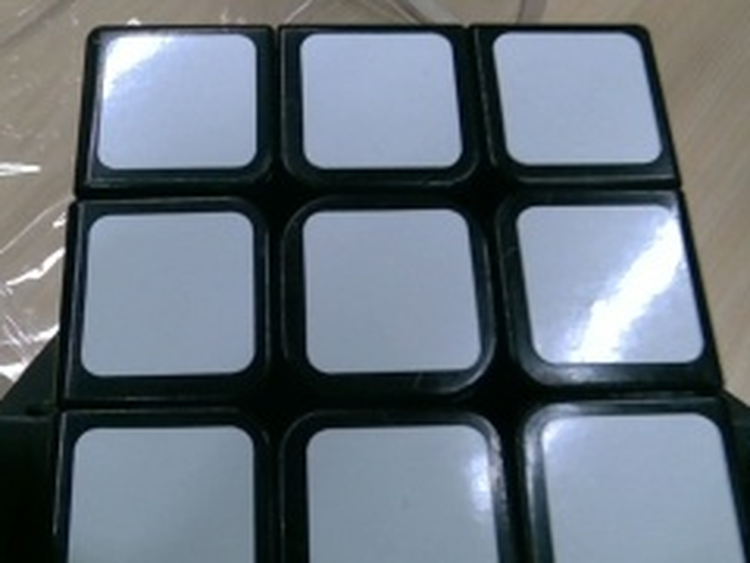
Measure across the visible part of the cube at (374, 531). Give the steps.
Physical span: about 1.9 cm
Edges: (285, 531), (510, 531)
Apparent span = 510 - 285 = 225 px
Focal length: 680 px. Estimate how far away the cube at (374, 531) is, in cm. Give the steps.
Depth = focal length * physical span / apparent span = 680 * 1.9 / 225 = 5.7 cm
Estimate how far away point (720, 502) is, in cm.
6.1
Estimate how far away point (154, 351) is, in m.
0.065
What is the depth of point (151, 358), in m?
0.065
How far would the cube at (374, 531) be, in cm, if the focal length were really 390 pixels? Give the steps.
Depth = focal length * physical span / apparent span = 390 * 1.9 / 225 = 3.3 cm
